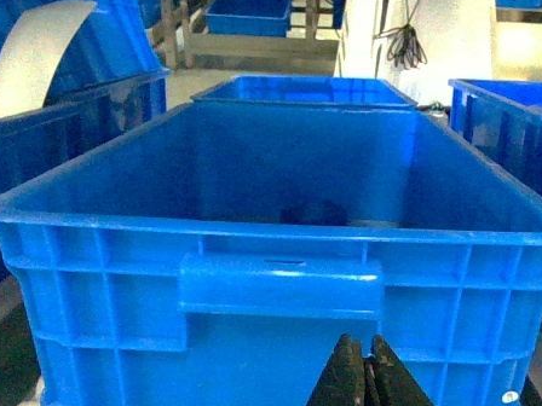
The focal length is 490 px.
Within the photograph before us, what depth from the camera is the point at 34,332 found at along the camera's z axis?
0.298 meters

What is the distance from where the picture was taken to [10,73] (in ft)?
2.097

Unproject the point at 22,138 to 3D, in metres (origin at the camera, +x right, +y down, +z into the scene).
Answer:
(-0.265, -0.069, 0.557)

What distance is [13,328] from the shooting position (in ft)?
1.499

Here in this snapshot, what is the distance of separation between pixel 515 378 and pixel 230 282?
183 millimetres

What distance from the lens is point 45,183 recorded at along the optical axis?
1.055ft

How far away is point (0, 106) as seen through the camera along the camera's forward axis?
0.639 meters

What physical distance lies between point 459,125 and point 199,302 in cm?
88.6

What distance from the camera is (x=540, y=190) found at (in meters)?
0.613

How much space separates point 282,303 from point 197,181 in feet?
1.503

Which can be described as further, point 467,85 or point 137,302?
point 467,85

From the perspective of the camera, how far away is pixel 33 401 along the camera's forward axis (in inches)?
15.03

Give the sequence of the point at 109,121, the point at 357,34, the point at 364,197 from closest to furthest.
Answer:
the point at 364,197, the point at 109,121, the point at 357,34

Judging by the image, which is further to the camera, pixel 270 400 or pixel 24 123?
pixel 24 123

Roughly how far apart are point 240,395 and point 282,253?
0.105 meters

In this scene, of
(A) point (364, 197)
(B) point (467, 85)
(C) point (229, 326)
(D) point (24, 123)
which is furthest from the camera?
(B) point (467, 85)

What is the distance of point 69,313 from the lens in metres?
0.281

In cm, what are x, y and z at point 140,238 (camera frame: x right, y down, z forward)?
(-6.6, 1.9, 26.0)

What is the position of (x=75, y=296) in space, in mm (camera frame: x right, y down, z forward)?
(-107, 52, 280)

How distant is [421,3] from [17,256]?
151.2 centimetres

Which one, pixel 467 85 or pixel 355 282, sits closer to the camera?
pixel 355 282

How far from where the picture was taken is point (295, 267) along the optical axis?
24.5cm

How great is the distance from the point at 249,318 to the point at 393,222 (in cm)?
45.4
